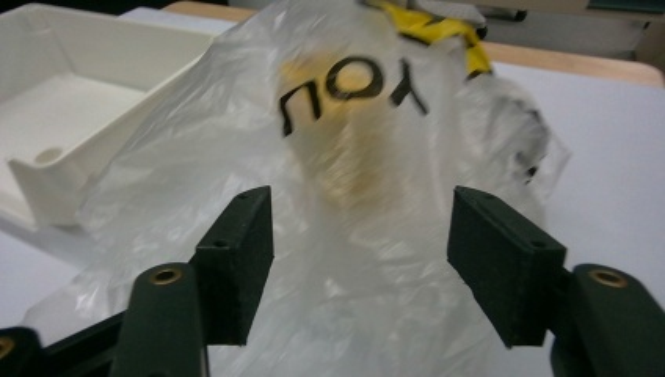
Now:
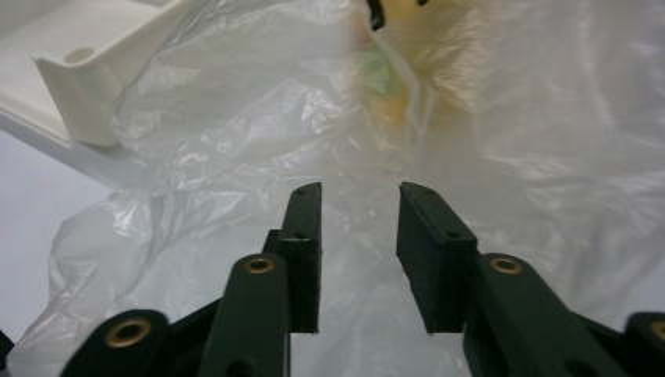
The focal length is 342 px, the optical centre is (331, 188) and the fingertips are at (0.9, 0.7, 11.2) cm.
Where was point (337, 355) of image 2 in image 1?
out of view
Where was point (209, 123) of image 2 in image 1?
[162, 211]
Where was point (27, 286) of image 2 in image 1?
out of view
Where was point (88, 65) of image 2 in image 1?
[56, 165]
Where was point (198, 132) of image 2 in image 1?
[152, 220]
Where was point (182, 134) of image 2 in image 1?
[138, 223]
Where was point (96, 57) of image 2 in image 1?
[63, 157]
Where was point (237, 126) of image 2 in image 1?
[186, 214]
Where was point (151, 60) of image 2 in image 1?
[111, 163]
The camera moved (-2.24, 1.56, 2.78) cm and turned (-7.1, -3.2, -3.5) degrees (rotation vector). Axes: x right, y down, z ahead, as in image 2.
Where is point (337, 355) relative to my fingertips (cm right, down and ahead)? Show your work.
Same point in image 1: out of view, so can't triangulate
Estimated depth ≈ 14.7 cm
Right of the camera = (x − centre x) × depth / focal length = (337 − 331) × 14.7 / 342 = 0.3 cm
Down from the camera = (y − centre y) × depth / focal length = (355 − 188) × 14.7 / 342 = 7.2 cm
From the fingertips = (right, down, depth) − fingertips = (0.3, 7.2, 14.7) − (0.9, 0.7, 11.2) = (-0.6, 6.5, 3.5) cm
Between the fingers? no
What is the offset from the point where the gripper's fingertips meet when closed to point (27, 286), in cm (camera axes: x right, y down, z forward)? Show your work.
Same point in image 1: out of view, so can't triangulate
Estimated depth ≈ 18.4 cm
Right of the camera ≈ -16.5 cm
Down from the camera ≈ 5.4 cm
From the fingertips = (right, down, depth) − fingertips = (-16.5, 5.4, 18.4) − (0.9, 0.7, 11.2) = (-17.4, 4.7, 7.2) cm
Between the fingers? no
